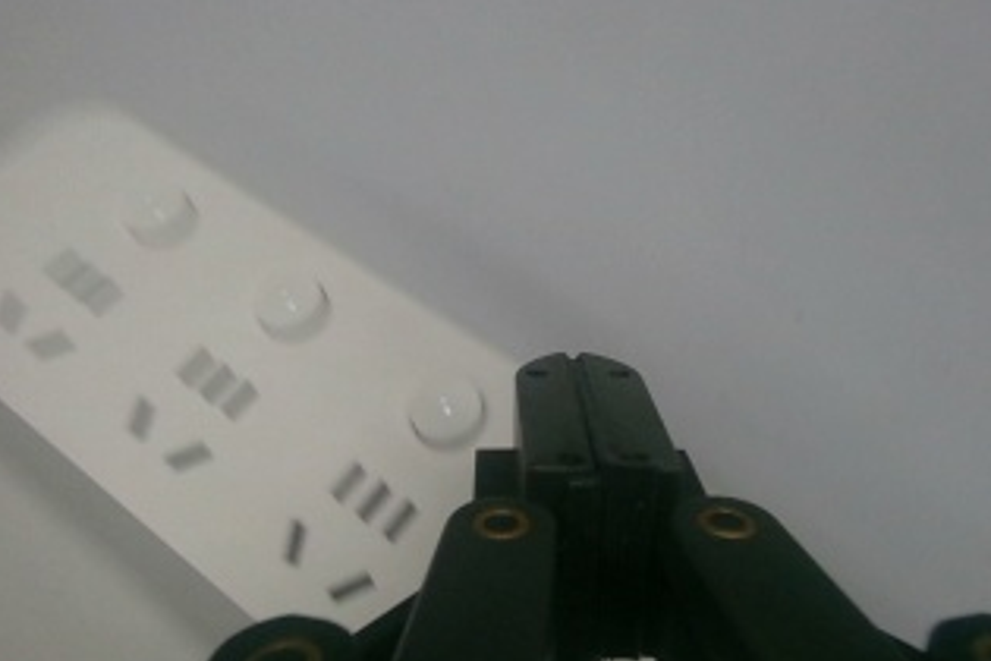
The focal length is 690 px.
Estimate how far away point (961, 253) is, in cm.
17.9
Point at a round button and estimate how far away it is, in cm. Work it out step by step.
Position in the image: (448, 410)
Endpoints: (410, 412), (482, 412)
Size in pixels = 482 - 410 = 72 px
Actual size ~ 1.3 cm
Depth = focal length * actual size / size in pixels = 690 * 1.3 / 72 = 12.5 cm
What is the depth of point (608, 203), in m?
0.186
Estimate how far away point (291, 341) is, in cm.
13.4
